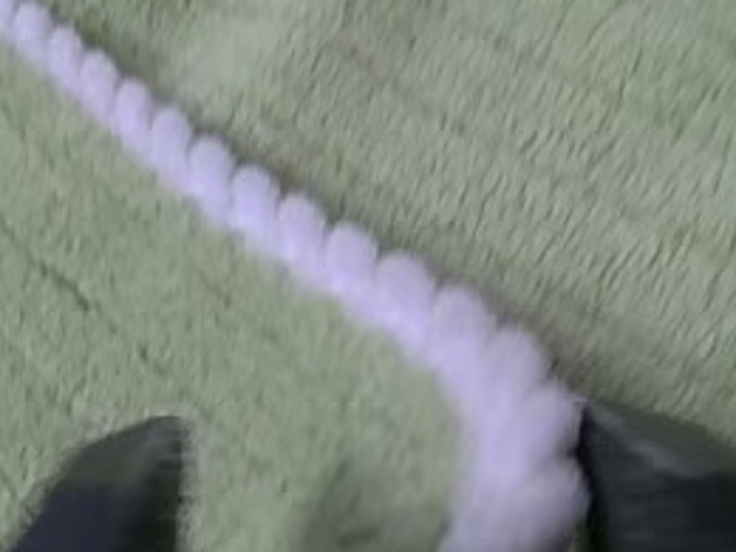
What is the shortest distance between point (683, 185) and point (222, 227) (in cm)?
5.2

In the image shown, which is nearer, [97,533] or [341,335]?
[97,533]

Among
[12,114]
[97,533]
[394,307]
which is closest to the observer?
[97,533]

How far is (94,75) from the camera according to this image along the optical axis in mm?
155

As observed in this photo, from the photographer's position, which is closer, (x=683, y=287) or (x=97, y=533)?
(x=97, y=533)

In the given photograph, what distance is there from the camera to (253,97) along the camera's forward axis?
148 mm

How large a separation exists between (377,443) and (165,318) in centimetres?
3.3

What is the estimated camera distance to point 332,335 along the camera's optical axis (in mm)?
117

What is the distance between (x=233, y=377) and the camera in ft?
0.392

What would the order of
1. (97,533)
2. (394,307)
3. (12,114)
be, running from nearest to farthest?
1. (97,533)
2. (394,307)
3. (12,114)

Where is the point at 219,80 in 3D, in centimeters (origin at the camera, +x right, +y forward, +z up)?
(-2.0, 15.1, 2.6)

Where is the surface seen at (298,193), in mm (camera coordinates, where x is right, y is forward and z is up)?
(-8, 134, 10)

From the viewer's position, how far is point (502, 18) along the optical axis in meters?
0.146

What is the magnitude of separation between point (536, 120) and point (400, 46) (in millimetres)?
22

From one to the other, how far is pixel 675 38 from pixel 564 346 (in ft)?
0.136

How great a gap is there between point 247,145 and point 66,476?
0.074 m

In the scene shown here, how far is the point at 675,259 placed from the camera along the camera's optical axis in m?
0.122

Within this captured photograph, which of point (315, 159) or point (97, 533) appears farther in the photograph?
point (315, 159)

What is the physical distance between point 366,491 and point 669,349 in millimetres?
36

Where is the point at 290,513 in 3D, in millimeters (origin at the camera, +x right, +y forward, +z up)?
(-8, 106, -23)

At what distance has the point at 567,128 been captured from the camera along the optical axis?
0.135m

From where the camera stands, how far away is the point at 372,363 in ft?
0.367

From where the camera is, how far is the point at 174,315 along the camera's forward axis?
126 millimetres
